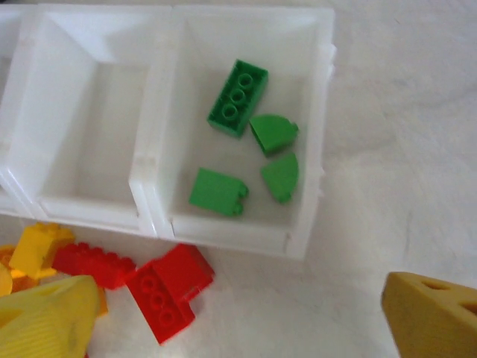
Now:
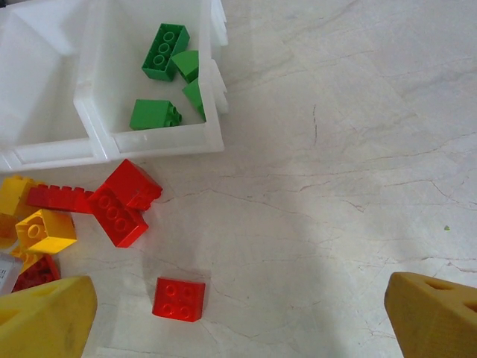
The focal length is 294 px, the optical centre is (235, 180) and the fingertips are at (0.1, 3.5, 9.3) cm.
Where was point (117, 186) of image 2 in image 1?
[167, 276]
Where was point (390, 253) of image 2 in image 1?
out of view
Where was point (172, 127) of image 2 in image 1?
[245, 225]
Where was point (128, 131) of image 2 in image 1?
[189, 215]
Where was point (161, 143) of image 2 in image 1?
[228, 238]
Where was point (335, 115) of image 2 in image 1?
[433, 231]
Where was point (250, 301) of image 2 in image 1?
out of view
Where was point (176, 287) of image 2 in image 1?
out of view
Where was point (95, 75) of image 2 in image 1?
[161, 151]
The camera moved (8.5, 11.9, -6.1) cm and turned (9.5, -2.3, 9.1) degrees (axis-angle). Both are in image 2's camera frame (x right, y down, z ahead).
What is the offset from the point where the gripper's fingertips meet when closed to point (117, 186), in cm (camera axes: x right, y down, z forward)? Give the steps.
Match in image 1: (167, 276)
Lens distortion: small
With the camera's turn undone = (167, 276) rotated by (-9.5, 2.3, -9.1) degrees = (196, 342)
Disparity in y = 342 − 186 = 156 px
Pixels from centre = 342 − 180 = 162 px
Depth = (focal length × move down − pixels from centre × move ahead) ÷ disparity = (294 × 11.9 − 162 × (-6.1)) ÷ 156 = (3498.6 − (-988.2)) ÷ 156 = 4486.8 ÷ 156 = 28.8 cm
Right of the camera = (x − centre x) × depth ÷ focal length = (117 − 235) × 28.8 ÷ 294 = -11.6 cm
Down from the camera = (y − centre y) × depth ÷ focal length = (186 − 180) × 28.8 ÷ 294 = 0.6 cm
Offset = (right, down, depth) − fingertips = (-11.6, 0.6, 28.8) − (0.1, 3.5, 9.3) = (-11.7, -2.9, 19.5) cm
If I closed now, would that point be between the fingertips? no
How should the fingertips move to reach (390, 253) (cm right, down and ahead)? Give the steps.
Match in image 1: out of view, so can't triangulate
Estimated depth ≈ 24.6 cm
Right of the camera ≈ 13.2 cm
Down from the camera ≈ 6.2 cm
Offset = (right, down, depth) − fingertips = (13.2, 6.2, 24.6) − (0.1, 3.5, 9.3) = (13.1, 2.7, 15.3) cm
If I closed now, would that point be between the fingertips? no
